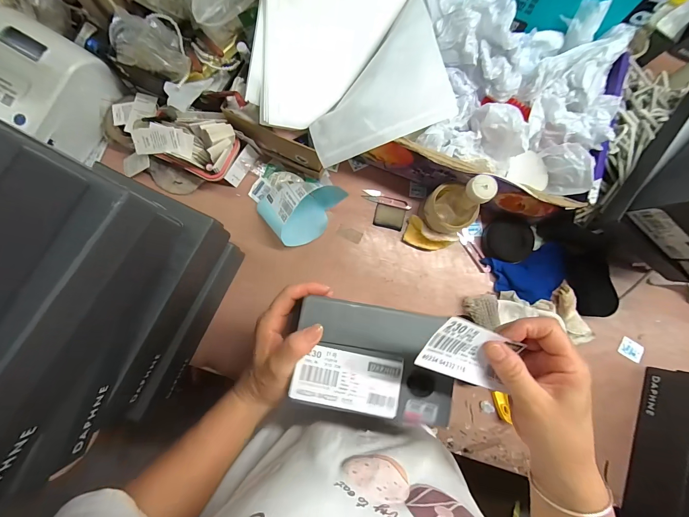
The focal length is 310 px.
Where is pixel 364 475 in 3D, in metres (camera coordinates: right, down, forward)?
(0.017, 0.181, 0.257)

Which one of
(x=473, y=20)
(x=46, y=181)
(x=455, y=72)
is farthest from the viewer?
(x=455, y=72)

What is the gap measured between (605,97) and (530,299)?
1.174 ft

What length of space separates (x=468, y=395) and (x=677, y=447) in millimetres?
336

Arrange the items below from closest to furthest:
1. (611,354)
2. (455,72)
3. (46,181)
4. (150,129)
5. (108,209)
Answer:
1. (46,181)
2. (108,209)
3. (455,72)
4. (150,129)
5. (611,354)

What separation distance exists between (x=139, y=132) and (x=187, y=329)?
360mm

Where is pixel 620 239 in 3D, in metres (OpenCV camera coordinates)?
(0.465, -0.032, 0.518)

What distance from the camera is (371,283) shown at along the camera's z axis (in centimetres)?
60.1

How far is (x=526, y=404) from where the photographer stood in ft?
0.784

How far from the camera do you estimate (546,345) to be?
25.1cm

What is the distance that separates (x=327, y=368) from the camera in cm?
28.8

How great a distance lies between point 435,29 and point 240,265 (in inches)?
20.04

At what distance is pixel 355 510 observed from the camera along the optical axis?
219 millimetres

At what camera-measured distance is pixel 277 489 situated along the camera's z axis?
23.1cm

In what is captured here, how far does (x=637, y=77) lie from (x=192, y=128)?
82.3 centimetres

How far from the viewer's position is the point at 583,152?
1.571ft

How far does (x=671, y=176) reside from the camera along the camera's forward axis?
0.442 m

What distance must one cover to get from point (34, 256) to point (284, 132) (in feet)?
1.352

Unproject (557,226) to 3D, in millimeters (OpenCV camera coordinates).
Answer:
(415, -63, 599)

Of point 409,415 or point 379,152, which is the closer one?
point 409,415

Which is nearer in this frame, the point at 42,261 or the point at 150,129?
the point at 42,261

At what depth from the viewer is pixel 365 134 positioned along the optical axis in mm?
493

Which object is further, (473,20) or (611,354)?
(611,354)
